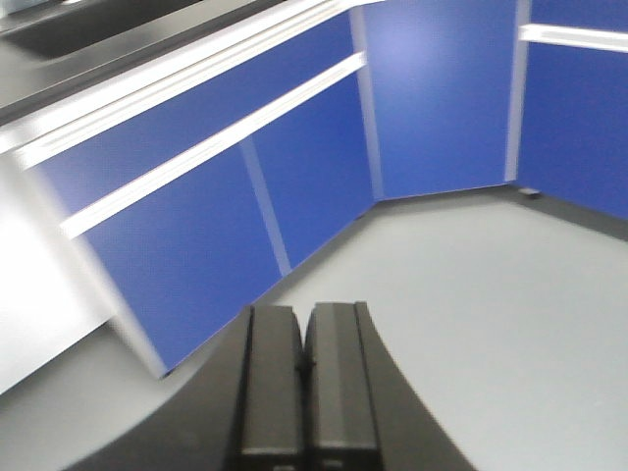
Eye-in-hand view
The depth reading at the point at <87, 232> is 865 millimeters.
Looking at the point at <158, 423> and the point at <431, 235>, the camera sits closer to the point at <158, 423>.
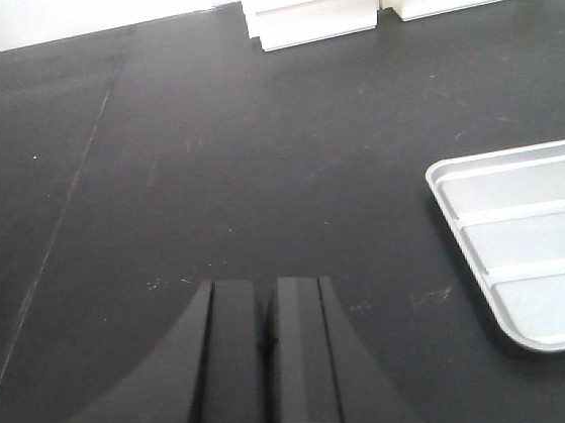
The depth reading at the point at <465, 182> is 331 millimeters.
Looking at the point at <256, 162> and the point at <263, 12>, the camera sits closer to the point at <256, 162>.
